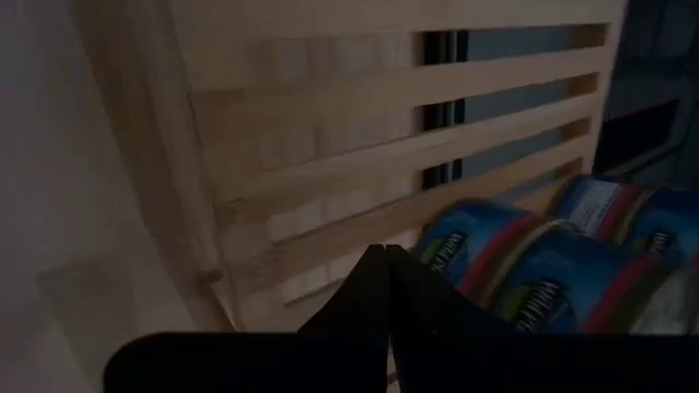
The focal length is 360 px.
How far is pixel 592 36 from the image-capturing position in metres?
0.208

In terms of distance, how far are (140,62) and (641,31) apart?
2.924 m

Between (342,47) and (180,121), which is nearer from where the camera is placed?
(180,121)

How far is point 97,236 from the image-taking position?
0.237 metres

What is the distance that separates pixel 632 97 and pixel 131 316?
3.049 m

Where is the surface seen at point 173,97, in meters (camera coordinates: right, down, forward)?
(-0.122, -0.068, 0.239)

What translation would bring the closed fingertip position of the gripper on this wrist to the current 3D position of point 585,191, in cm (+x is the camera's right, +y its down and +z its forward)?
(13.9, -2.3, 11.7)

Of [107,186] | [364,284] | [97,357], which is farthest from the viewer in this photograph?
[97,357]

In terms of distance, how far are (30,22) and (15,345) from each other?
0.653 feet

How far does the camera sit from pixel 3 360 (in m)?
0.227

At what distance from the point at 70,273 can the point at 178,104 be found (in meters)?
0.134

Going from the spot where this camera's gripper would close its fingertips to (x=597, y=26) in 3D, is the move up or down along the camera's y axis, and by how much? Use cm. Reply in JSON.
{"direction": "up", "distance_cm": 12.0}

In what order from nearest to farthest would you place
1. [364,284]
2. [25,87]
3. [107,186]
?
[364,284]
[25,87]
[107,186]

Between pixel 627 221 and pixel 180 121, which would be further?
pixel 180 121

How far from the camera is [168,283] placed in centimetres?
27.3

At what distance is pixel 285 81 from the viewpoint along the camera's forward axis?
28.0 cm

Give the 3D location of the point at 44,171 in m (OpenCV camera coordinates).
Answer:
(-0.186, -0.016, 0.211)

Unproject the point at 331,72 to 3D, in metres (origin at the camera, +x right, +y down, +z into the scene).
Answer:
(-0.018, -0.106, 0.300)

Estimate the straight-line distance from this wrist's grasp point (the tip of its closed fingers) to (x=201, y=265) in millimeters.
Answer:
221

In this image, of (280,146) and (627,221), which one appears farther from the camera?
(280,146)

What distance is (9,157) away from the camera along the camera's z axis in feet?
0.661

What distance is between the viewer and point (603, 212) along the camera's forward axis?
21.2 centimetres

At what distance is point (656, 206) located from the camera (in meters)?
0.196

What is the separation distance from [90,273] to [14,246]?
0.043 m

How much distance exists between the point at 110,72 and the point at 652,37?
10.188 ft

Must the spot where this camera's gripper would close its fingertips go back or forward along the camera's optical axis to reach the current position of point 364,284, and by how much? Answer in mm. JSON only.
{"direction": "back", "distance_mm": 32}

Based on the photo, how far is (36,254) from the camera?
8.69 inches
